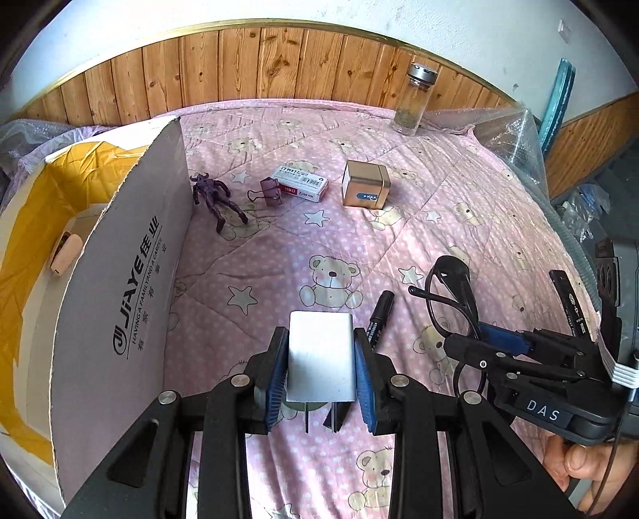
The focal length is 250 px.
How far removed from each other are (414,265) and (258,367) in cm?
22.3

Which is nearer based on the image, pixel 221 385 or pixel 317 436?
pixel 221 385

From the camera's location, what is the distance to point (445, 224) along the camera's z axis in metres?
0.314

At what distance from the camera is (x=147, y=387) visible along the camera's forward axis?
0.432 ft

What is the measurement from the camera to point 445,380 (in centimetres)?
19.2

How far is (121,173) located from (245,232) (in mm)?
176

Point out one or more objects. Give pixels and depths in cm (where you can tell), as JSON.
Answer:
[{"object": "cardboard box", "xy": [120, 280], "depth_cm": 11.0}, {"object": "white plug adapter", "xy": [322, 367], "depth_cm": 9.9}, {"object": "glass jar", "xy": [415, 100]}]

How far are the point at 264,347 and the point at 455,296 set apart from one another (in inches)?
6.14

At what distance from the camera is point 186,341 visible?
0.180m

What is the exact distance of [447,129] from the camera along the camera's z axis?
1.942 feet

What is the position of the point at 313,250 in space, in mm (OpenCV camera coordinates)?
(-6, -20, 253)

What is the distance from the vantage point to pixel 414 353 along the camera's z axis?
20.5 centimetres

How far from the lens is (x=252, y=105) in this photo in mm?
464

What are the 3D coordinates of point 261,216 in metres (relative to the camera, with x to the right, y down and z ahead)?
(-0.066, -0.062, 0.271)

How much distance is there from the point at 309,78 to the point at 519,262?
0.578m

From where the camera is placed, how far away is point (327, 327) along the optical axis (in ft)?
0.355

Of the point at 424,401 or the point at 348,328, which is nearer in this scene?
the point at 424,401

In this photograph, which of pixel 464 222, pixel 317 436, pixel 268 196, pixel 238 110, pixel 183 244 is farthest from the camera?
pixel 238 110
